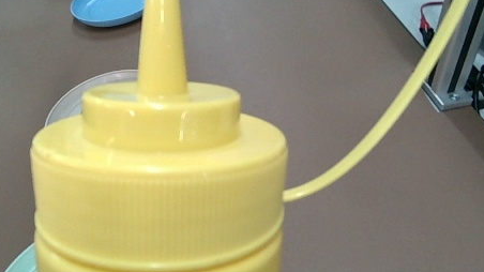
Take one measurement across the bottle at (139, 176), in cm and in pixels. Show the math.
Actual span ≈ 5.3 cm
Opposite edges: (32, 176), (285, 176)
Apparent span = 285 − 32 = 253 px
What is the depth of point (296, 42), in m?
0.695
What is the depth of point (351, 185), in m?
0.481
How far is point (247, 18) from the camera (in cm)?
77.1
